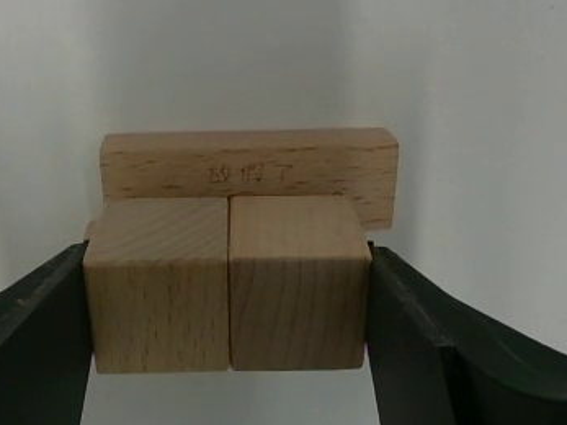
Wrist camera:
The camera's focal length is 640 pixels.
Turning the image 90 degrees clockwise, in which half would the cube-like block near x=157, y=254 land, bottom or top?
top
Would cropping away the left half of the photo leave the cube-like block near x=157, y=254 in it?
no
